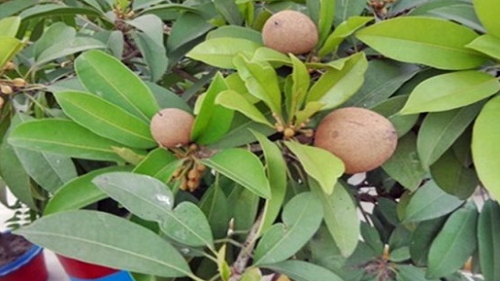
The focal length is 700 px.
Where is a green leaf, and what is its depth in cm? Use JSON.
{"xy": [106, 243], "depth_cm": 50.7}
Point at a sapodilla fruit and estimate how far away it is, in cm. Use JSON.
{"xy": [357, 138], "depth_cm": 51.1}
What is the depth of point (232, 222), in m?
0.546
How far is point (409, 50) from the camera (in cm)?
52.2
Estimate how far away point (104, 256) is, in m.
0.504
